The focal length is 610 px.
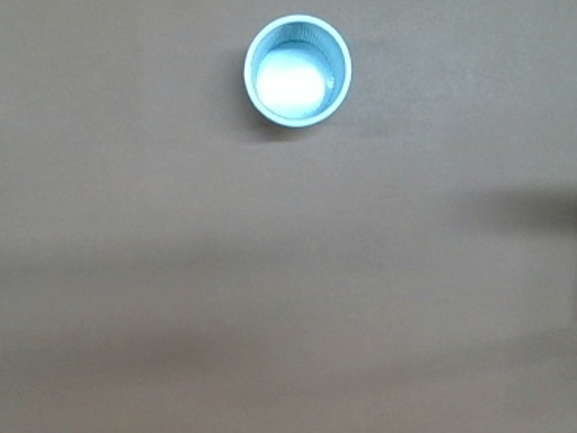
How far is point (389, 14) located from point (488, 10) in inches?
3.71

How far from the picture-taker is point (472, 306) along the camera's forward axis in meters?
0.646

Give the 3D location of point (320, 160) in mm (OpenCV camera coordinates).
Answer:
(31, -55, 624)

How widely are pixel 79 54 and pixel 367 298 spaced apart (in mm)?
383

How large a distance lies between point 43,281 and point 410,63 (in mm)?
436

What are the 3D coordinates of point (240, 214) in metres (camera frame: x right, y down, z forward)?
(-0.050, -0.001, 0.627)

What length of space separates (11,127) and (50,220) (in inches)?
3.96

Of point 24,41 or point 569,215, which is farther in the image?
point 569,215

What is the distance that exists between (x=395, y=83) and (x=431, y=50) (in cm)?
4.6

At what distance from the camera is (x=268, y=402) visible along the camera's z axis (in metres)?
0.650

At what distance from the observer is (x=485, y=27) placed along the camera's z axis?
0.617 metres

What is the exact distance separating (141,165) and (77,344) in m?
0.206

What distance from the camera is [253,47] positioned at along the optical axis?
0.522 metres

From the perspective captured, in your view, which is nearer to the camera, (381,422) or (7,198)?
(7,198)

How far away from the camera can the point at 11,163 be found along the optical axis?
24.09 inches

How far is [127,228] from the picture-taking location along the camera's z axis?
0.624 metres

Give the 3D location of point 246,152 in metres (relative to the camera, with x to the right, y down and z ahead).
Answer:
(-0.043, -0.063, 0.620)

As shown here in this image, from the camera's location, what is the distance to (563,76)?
0.624 metres

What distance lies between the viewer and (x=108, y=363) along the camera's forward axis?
2.095ft

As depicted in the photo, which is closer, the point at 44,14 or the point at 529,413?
the point at 44,14

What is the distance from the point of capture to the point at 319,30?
1.758 feet
